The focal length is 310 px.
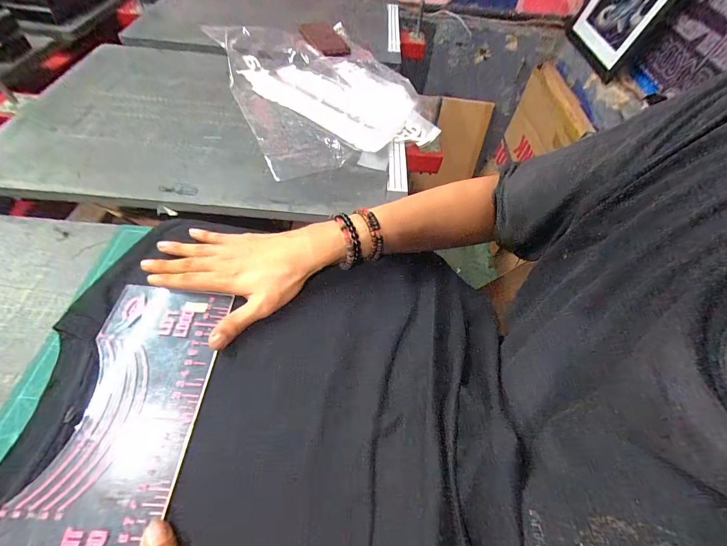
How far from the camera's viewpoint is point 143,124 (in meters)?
0.528

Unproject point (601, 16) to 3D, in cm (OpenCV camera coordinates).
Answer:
(83.9, -90.5, 109.6)

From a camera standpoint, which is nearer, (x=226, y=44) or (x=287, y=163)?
(x=287, y=163)

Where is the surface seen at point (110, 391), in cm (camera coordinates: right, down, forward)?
(-22.9, 10.7, 28.1)

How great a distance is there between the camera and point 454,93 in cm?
135.7

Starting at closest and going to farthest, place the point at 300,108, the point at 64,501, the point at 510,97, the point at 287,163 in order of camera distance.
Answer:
the point at 64,501 → the point at 287,163 → the point at 300,108 → the point at 510,97

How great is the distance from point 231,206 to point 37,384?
0.277 m

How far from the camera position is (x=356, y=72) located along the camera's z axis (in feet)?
2.231

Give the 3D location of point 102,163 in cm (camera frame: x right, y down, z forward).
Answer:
(-40.0, -16.8, 47.7)

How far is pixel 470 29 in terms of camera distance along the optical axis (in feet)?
3.864

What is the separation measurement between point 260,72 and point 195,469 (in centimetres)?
68.9

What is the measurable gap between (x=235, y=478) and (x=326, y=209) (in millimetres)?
329

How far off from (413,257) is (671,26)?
117.3cm

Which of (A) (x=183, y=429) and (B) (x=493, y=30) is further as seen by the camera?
(B) (x=493, y=30)

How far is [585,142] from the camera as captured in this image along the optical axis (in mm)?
284

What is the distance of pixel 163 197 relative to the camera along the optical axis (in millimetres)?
439

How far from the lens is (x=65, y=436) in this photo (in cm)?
26.0

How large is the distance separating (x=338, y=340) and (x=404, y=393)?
0.086m

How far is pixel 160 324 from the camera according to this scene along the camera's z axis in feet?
1.045

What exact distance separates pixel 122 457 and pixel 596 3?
1745 mm

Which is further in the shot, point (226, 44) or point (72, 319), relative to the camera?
point (226, 44)

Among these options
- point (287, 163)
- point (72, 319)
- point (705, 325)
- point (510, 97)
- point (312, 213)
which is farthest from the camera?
point (510, 97)

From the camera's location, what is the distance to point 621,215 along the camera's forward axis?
220mm
